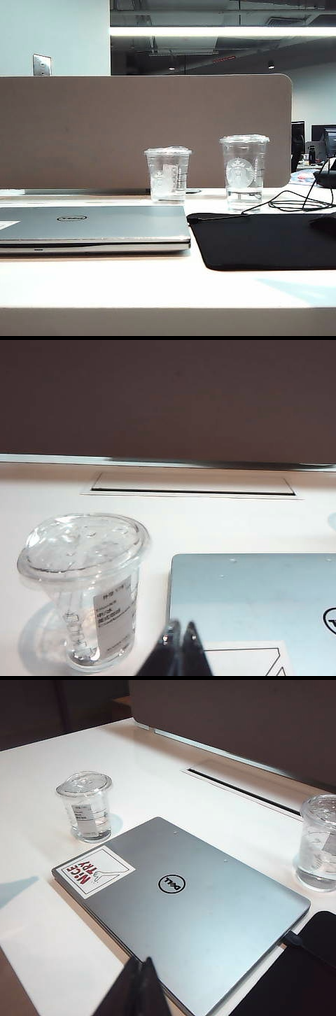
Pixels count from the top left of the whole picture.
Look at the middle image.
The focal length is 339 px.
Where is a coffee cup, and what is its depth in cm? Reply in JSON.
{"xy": [84, 590], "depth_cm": 22.6}
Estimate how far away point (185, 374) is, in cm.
64.8
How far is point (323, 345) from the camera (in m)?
0.640
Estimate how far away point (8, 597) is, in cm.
34.8
